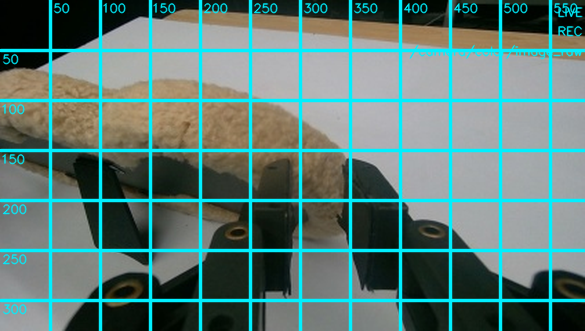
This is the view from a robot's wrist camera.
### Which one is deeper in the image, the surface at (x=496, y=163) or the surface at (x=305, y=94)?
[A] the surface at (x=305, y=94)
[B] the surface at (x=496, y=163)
[A]

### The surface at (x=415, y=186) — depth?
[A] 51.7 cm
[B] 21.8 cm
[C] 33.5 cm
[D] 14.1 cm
[B]

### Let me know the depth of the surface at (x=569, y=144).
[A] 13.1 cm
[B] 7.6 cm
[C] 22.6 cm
[C]

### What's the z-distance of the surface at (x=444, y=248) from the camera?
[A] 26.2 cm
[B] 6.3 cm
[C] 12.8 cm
[B]

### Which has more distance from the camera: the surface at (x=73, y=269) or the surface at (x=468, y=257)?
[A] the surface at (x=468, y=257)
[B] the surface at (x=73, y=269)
[B]

